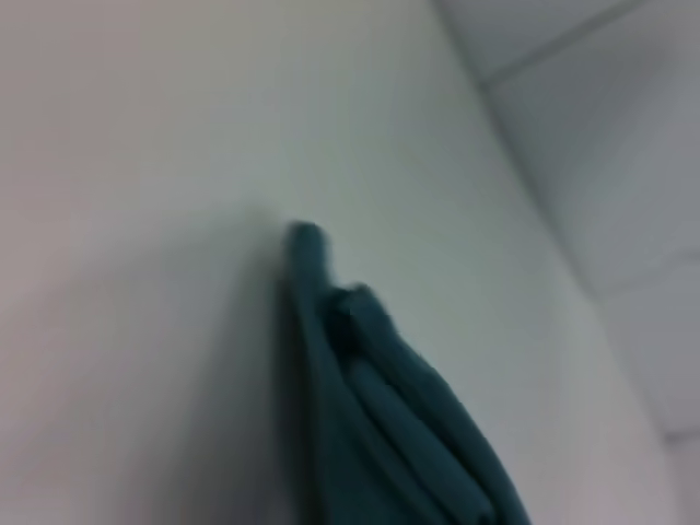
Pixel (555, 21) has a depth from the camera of 88.5 cm.
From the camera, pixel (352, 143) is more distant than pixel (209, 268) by 19.0 cm.
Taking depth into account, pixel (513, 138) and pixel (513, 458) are 59.3 cm apart.
